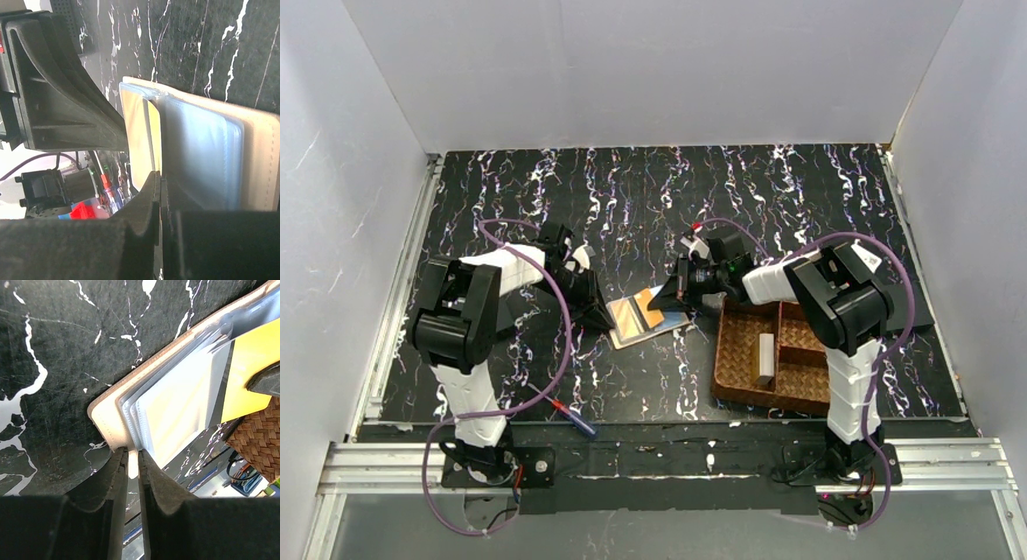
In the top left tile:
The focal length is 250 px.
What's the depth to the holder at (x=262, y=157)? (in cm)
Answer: The holder at (x=262, y=157) lies at roughly 9 cm from the camera.
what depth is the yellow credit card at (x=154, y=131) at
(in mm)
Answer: In camera coordinates, the yellow credit card at (x=154, y=131) has a depth of 165 mm.
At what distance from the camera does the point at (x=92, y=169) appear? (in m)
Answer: In camera coordinates, the point at (x=92, y=169) has a depth of 0.51 m.
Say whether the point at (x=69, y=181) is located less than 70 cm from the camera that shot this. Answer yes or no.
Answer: yes
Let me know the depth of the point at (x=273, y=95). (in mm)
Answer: From the lens, the point at (x=273, y=95) is about 83 mm away.
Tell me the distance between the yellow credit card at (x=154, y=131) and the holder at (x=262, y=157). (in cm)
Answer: The real-world distance between the yellow credit card at (x=154, y=131) and the holder at (x=262, y=157) is approximately 8 cm.
